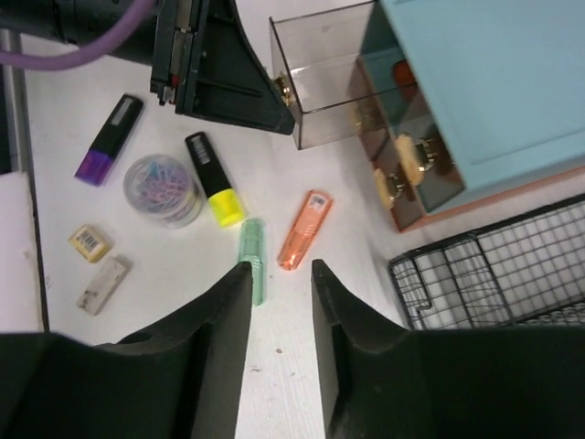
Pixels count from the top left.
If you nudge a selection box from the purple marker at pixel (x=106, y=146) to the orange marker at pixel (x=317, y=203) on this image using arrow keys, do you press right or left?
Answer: right
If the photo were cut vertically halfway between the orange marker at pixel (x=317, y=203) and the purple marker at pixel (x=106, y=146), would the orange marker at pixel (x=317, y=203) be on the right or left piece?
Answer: right
